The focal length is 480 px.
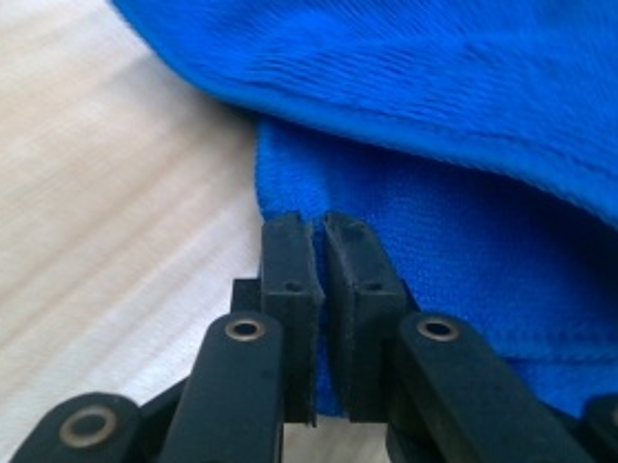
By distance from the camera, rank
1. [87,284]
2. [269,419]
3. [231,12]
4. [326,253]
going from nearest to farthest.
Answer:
1. [269,419]
2. [326,253]
3. [87,284]
4. [231,12]

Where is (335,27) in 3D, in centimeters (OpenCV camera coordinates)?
(0.9, -6.8, 16.0)

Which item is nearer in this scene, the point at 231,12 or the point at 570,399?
the point at 570,399

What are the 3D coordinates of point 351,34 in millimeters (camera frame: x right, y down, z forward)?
(14, -66, 160)

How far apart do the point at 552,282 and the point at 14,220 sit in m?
0.139

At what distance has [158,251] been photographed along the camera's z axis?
129mm

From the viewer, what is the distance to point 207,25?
5.63 inches

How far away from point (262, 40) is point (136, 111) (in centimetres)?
4.6

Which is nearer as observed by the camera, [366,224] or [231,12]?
[366,224]

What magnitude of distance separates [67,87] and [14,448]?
0.110 metres

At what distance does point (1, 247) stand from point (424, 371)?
0.116 metres

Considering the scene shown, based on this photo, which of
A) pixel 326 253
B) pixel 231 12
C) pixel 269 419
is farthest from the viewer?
pixel 231 12

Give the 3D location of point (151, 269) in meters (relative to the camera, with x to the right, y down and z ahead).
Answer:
(-0.042, 0.010, 0.126)

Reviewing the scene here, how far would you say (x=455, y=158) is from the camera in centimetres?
10.0

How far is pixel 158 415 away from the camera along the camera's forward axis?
63 mm

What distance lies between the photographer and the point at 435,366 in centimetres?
6.4

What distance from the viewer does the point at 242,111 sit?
155 mm

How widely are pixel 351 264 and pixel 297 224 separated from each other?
0.020 meters

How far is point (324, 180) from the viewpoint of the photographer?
0.129 metres

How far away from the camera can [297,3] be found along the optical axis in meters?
0.158

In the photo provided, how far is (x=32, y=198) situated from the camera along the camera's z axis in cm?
13.1
